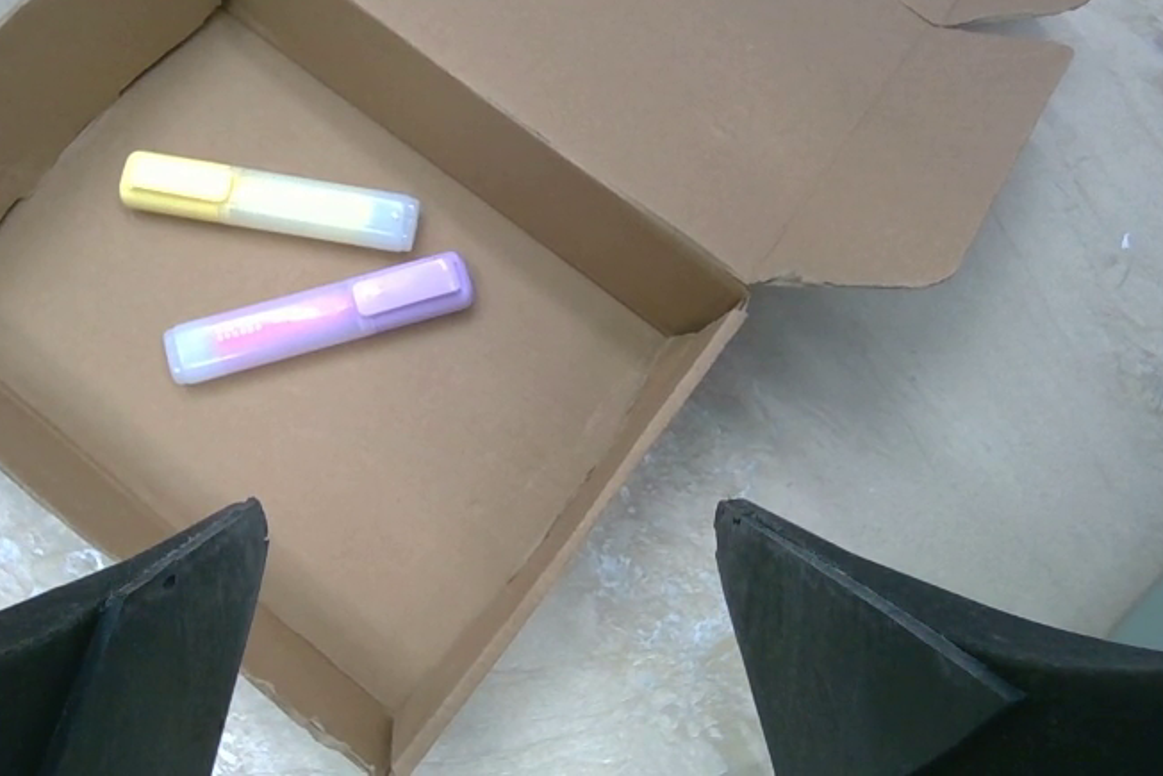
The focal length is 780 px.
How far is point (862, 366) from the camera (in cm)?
31.9
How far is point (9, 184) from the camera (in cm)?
30.1
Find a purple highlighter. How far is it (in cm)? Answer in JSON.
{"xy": [411, 293], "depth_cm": 29.5}
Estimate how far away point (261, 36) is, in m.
0.33
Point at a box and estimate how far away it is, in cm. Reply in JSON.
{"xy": [689, 111], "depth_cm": 28.3}
